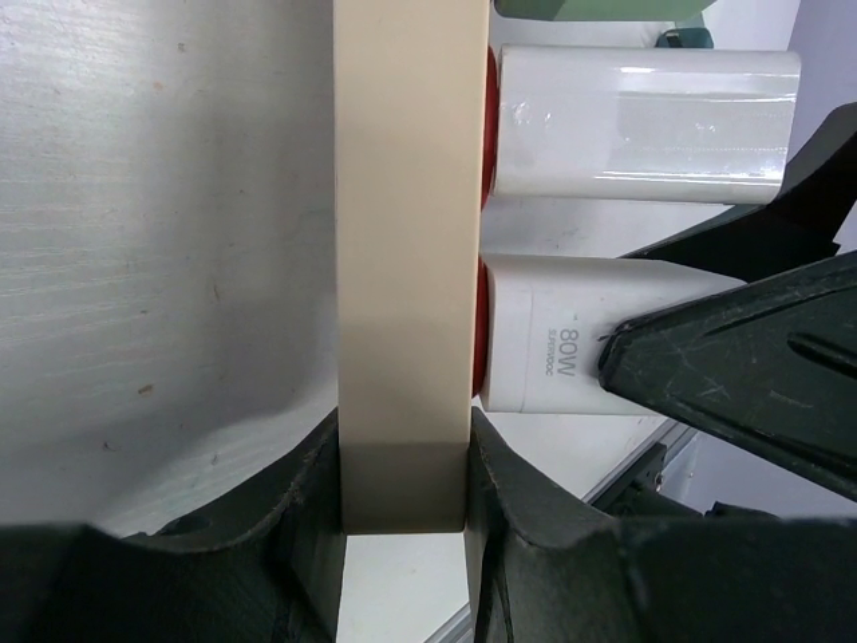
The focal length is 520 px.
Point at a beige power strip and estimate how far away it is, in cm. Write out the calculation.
Location: (409, 56)
Edge pixels: (338, 266), (476, 266)
Size in the image = 476 - 338 = 138 px
True size ≈ 2.5 cm
Depth = focal length × true size / size in the image = 520 × 2.5 / 138 = 9.4 cm
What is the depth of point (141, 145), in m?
0.112
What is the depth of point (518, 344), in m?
0.104
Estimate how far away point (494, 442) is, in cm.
11.2
